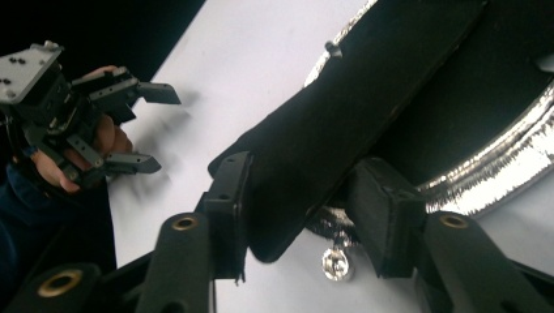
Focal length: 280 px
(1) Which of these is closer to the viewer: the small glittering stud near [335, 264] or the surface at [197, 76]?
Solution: The small glittering stud near [335, 264].
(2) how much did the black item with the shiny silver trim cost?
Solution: i can't tell its price from a photo.
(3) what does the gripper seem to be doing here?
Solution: it looks like it's handling a black strip on an item with shiny silver trim.
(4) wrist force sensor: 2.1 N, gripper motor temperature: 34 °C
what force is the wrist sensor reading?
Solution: 2.1 N
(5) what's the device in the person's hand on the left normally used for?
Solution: gripping and picking things up
